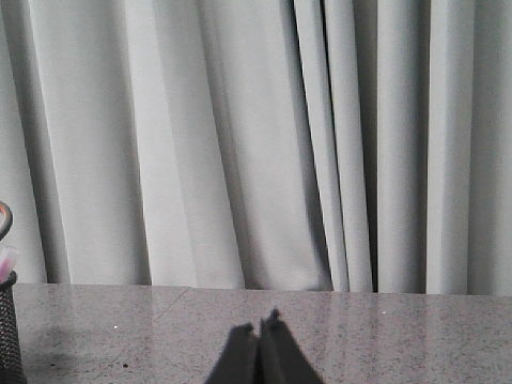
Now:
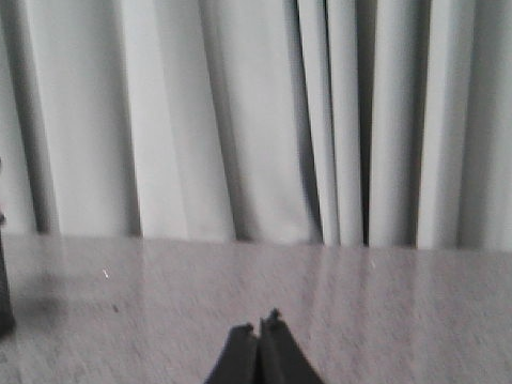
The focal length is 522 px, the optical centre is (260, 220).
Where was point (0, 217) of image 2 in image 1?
[12, 275]
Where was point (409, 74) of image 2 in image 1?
[413, 122]
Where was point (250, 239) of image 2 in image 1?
[259, 286]
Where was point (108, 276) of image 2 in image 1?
[117, 328]
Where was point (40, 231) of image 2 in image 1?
[50, 282]
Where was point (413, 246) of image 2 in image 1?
[423, 293]
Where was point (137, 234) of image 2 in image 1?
[146, 284]
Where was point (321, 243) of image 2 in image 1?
[330, 290]
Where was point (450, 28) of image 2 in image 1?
[452, 78]
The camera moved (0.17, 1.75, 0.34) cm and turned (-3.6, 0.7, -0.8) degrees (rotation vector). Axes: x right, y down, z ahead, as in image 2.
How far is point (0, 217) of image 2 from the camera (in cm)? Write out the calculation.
In image 1: (12, 275)
Lens distortion: small
Without the rotation = (12, 275) rotated by (3.6, -0.7, 0.8) degrees = (5, 239)
Shift in y = 239 - 217 = 22 px
Pixels from centre = 239 - 220 = 19 px
Depth = (focal length * move down - pixels from centre * move ahead) / shift = (522 * 1.75 - 19 * 0.34) / 22 = (913.5 - 6.46) / 22 = 907.04 / 22 = 41.2 cm
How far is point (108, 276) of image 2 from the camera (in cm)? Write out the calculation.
In image 1: (117, 328)
Lens distortion: small
Without the rotation = (117, 328) rotated by (3.6, -0.7, 0.8) degrees = (110, 292)
Shift in y = 292 - 276 = 16 px
Pixels from centre = 292 - 220 = 72 px
Depth = (focal length * move down - pixels from centre * move ahead) / shift = (522 * 1.75 - 72 * 0.34) / 16 = (913.5 - 24.48) / 16 = 889.02 / 16 = 55.6 cm
